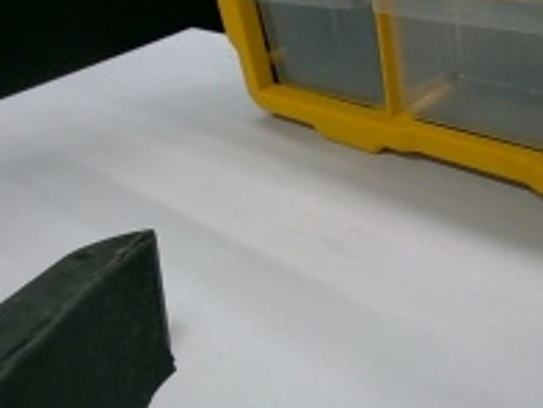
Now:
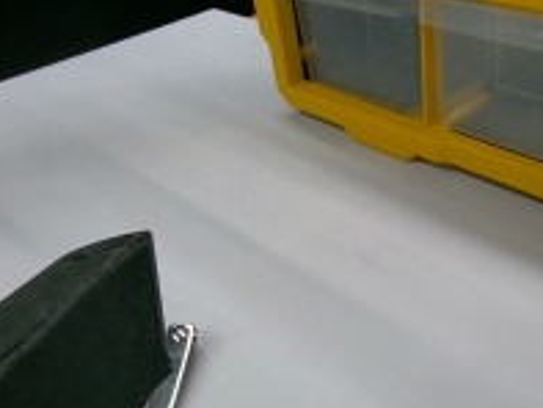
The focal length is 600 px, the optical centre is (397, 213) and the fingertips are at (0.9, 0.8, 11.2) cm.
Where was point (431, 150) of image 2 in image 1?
[396, 139]
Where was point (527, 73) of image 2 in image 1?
[491, 61]
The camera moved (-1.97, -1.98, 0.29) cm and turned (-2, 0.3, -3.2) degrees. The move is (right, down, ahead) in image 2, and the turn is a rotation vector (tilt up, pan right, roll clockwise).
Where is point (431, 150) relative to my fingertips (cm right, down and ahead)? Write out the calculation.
Same point in image 1: (396, 139)
Lens distortion: small
Corrected for the turn = (396, 139) rotated by (2, -0.3, 3.2) degrees = (398, 118)
Parallax in x = 398 − 431 = -33 px
Pixels from centre = 398 − 397 = 1 px
Depth = (focal length × move right − pixels from centre × move ahead) / parallax = (600 × (-1.97) − 1 × 0.29) / (-33) = (-1182 − 0.29) / (-33) = -1182.29 / (-33) = 35.8 cm
Right of the camera = (x − centre x) × depth / focal length = (431 − 397) × 35.8 / 600 = 2.0 cm
Down from the camera = (y − centre y) × depth / focal length = (150 − 213) × 35.8 / 600 = -3.8 cm
From the fingertips = (right, down, depth) − fingertips = (2.0, -3.8, 35.8) − (0.9, 0.8, 11.2) = (1.1, -4.6, 24.6) cm
Between the fingers? no
